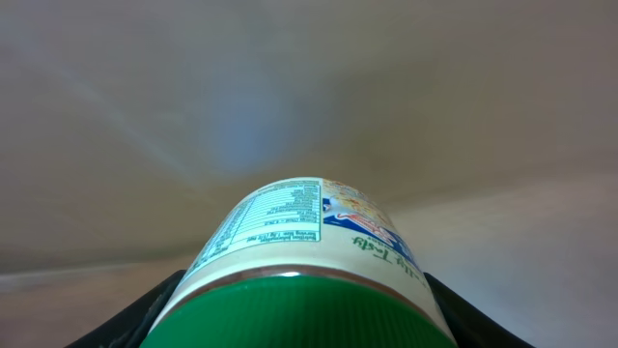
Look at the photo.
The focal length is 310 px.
my fingertips and the jar: how far apart (cm)? Round it. Just the number.
=> 4
